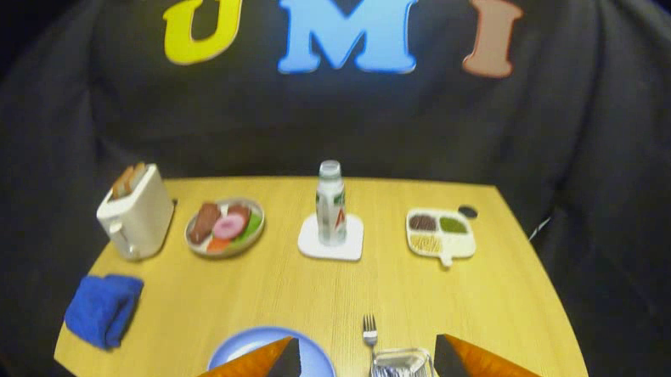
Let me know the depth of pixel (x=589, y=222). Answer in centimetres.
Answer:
53.0
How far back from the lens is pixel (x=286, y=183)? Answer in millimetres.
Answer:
810
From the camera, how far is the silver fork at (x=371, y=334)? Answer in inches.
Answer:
14.6
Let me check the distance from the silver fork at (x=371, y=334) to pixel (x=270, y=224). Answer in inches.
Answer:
15.0
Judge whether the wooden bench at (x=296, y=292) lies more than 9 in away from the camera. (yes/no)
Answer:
yes
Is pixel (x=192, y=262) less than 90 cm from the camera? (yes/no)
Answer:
yes
